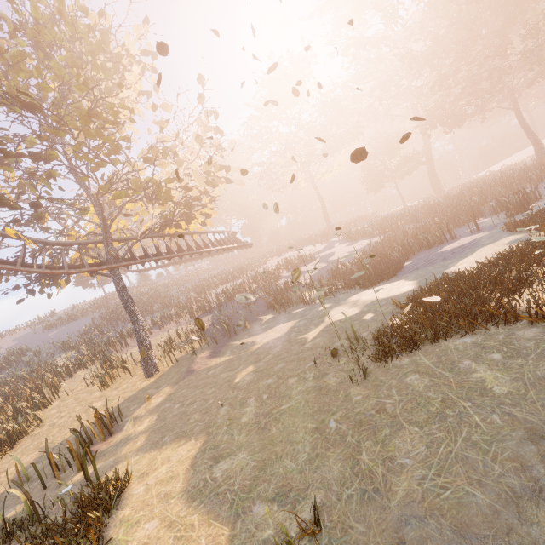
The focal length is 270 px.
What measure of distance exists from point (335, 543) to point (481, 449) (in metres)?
2.08

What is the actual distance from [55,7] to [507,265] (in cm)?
1978

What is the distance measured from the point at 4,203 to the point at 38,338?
4133cm

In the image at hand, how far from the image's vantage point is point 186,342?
60.0 ft

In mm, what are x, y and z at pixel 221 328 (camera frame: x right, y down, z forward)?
(-3414, 3758, 18359)

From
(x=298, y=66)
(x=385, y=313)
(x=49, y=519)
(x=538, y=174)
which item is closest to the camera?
(x=49, y=519)

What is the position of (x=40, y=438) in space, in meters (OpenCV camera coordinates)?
(-10.86, 7.75, 12.76)

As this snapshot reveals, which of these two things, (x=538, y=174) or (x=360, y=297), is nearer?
(x=360, y=297)

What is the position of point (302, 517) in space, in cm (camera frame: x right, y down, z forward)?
(39, 320, 356)

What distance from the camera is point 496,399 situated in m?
3.84

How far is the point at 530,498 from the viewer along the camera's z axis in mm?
2699

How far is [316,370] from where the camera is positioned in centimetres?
713

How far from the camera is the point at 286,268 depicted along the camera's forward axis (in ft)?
93.9

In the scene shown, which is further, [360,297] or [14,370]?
[14,370]

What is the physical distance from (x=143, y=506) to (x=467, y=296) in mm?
8109

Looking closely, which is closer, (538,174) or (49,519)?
(49,519)

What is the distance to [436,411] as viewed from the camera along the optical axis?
4121 mm

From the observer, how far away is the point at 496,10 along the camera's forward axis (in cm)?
2716

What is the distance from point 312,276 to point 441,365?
704 inches

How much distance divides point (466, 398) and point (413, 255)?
1523 centimetres

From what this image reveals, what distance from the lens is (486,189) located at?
28188 millimetres

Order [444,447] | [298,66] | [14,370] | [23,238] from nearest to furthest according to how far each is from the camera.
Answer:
[444,447], [23,238], [14,370], [298,66]

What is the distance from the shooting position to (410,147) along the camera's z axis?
65125 mm
